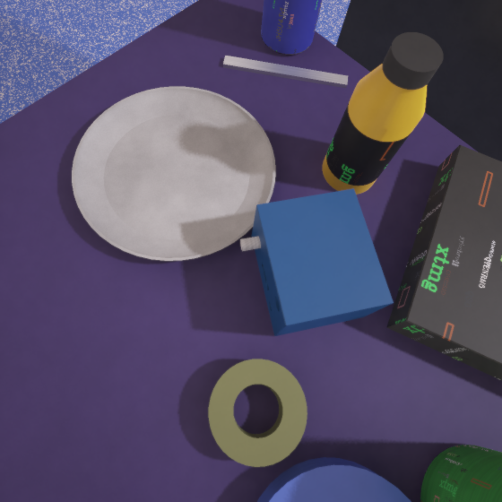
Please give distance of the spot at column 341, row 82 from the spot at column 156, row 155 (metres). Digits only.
0.190

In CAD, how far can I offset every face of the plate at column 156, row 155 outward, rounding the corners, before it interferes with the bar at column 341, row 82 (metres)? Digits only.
0.046

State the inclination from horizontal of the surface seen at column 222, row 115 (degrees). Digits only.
25

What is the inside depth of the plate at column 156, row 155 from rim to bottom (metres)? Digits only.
0.011

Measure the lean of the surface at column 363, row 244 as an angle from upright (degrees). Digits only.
90

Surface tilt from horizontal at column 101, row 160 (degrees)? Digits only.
21

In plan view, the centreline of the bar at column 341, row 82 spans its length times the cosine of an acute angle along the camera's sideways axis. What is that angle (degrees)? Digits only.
9

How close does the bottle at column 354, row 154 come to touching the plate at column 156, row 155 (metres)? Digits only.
0.044

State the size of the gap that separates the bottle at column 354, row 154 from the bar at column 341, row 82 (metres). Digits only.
0.069

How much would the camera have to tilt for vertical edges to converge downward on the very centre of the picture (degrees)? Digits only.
20

